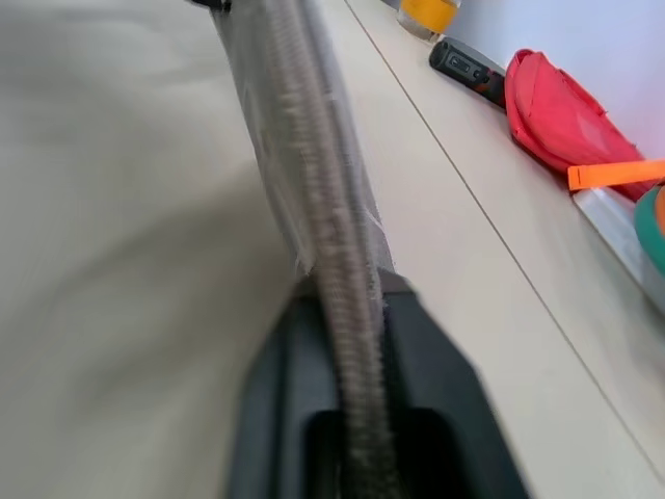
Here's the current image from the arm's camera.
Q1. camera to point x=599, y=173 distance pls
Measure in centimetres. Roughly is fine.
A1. 43 cm or so.

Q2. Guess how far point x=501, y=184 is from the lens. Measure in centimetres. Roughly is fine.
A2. About 38 cm from the camera.

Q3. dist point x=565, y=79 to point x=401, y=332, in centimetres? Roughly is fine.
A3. Looks like 61 cm.

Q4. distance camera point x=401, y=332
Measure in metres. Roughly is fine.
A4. I'd estimate 0.07 m.

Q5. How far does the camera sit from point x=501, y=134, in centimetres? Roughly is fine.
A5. 49 cm.

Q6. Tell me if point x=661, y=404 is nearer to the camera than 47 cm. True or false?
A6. true

